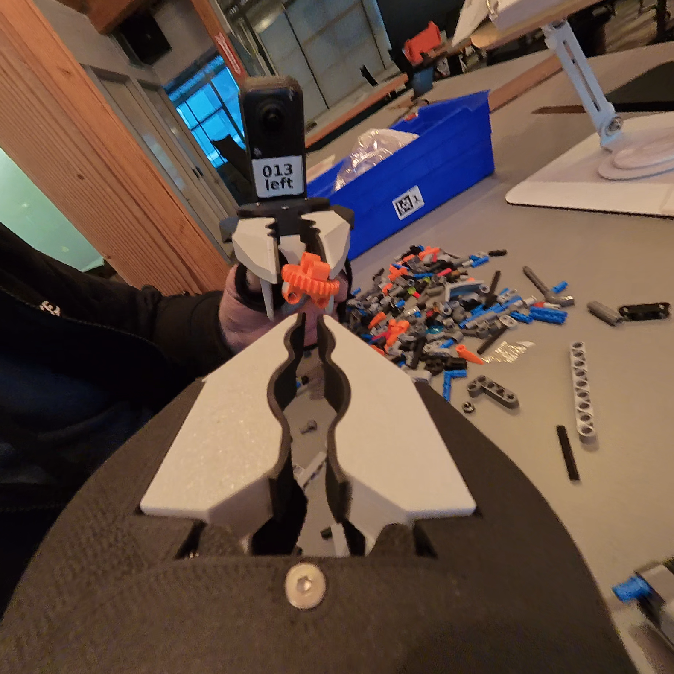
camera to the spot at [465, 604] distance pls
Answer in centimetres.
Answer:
Approximately 4.8cm.
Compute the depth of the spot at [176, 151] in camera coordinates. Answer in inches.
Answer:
Approximately 186.0in.
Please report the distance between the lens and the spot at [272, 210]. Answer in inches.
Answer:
Approximately 9.8in.
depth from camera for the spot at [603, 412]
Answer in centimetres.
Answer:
Approximately 19.9cm.
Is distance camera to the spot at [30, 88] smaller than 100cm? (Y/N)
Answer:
Y.
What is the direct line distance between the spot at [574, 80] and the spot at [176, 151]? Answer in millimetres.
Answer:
Approximately 5529mm.
